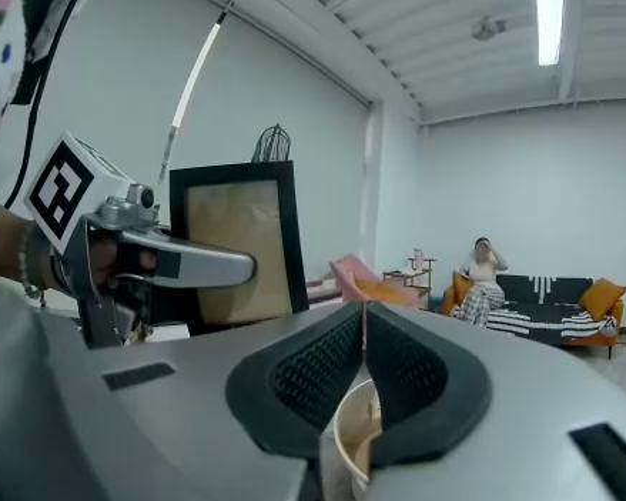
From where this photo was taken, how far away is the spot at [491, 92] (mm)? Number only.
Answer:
1577
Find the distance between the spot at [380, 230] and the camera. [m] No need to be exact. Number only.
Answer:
2.11
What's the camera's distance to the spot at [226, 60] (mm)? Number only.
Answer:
1144
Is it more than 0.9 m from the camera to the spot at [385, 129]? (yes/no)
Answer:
yes
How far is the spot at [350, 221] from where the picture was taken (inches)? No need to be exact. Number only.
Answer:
84
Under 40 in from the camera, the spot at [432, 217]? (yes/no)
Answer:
no
